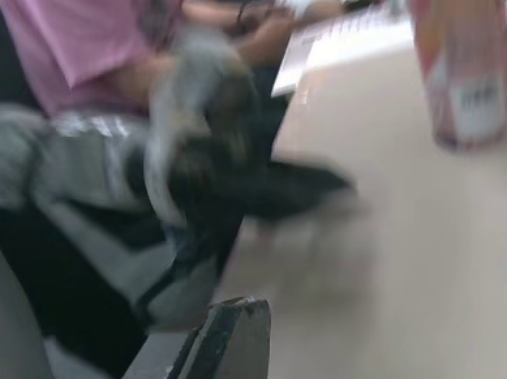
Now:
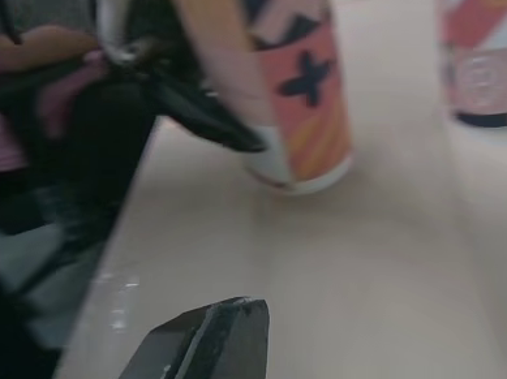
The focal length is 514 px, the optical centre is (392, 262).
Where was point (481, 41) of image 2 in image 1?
out of view
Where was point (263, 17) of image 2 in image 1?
moved
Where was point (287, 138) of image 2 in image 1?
moved
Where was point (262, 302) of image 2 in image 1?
on the gripper
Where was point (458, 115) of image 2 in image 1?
out of view
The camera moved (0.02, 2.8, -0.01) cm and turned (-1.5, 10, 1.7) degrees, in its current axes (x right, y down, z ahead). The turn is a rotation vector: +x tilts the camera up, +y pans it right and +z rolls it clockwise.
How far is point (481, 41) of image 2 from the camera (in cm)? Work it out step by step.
In image 1: out of view, so can't triangulate
Depth by eye ~ 28.9 cm
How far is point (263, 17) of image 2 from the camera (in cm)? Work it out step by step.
In image 1: it moved, so can't triangulate
Depth by eye ~ 23.4 cm
